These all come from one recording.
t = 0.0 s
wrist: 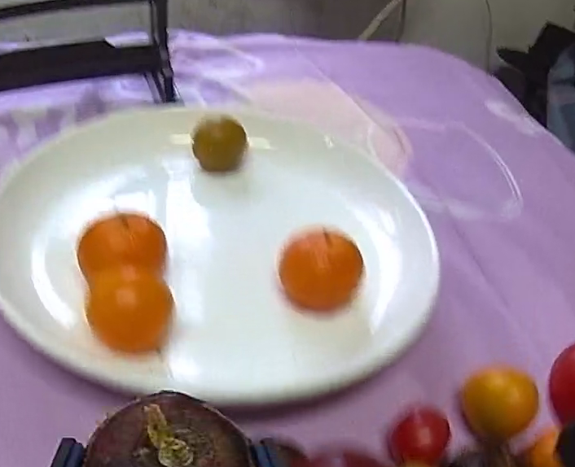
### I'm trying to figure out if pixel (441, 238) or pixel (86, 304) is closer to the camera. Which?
Pixel (86, 304).

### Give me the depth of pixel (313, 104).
0.454 m.

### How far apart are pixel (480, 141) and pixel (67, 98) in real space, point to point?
0.394 m.

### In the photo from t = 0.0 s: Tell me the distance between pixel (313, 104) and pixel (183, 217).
0.203 m.

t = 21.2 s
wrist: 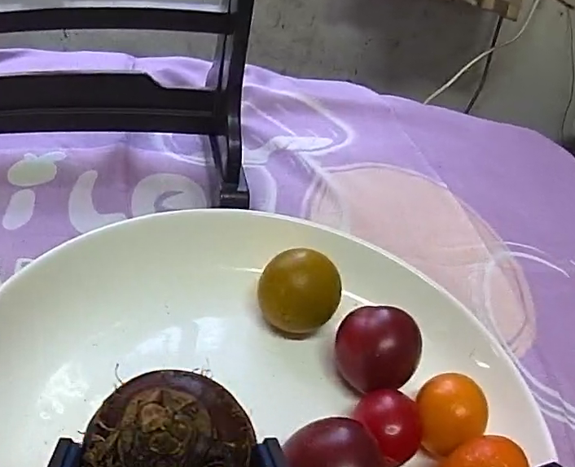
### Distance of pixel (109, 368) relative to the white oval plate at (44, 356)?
0.028 m.

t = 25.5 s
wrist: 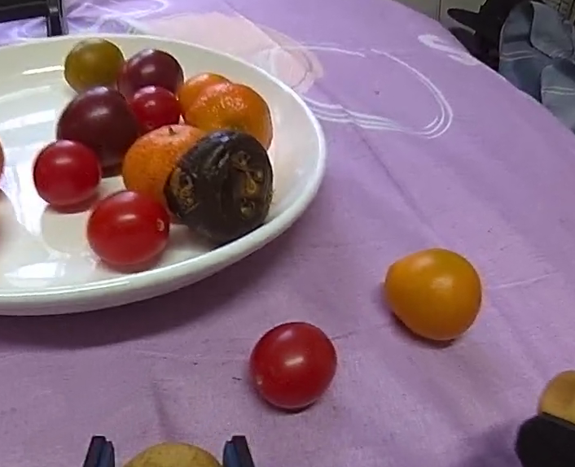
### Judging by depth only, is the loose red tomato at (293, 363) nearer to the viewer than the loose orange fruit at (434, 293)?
Yes.

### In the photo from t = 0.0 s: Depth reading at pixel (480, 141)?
0.468 m.

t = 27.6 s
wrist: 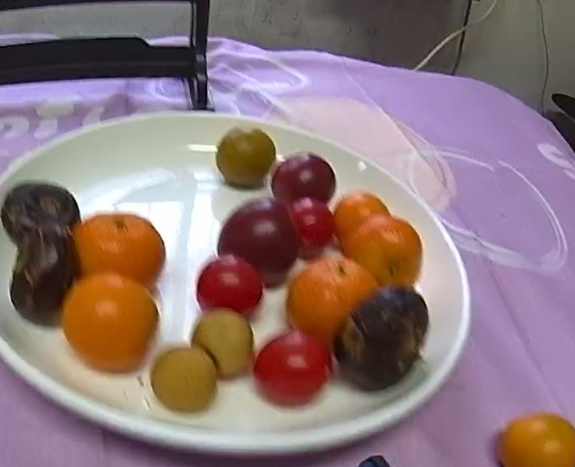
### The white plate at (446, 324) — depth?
0.233 m.

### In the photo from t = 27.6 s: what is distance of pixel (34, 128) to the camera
0.352 m.

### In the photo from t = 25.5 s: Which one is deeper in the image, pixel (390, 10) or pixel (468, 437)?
Pixel (390, 10).

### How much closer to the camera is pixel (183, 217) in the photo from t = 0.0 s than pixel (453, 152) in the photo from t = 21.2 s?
0.114 m.

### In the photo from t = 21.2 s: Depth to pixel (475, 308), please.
0.285 m.

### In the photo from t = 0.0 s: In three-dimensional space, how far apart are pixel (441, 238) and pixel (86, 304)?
0.242 m.

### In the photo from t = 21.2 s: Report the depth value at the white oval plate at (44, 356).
0.181 m.

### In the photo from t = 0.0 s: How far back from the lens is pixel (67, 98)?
0.424 m.

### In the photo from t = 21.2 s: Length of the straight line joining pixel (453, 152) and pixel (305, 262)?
0.257 m.

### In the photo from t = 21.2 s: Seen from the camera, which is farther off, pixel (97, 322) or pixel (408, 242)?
Pixel (408, 242).

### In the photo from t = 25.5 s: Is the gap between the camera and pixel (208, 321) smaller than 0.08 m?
No.

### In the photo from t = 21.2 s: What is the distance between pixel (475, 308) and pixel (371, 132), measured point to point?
0.180 m.

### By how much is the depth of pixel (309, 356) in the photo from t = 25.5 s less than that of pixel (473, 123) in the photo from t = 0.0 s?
0.334 m.

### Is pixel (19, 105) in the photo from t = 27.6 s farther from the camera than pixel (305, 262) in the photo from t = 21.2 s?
Yes.

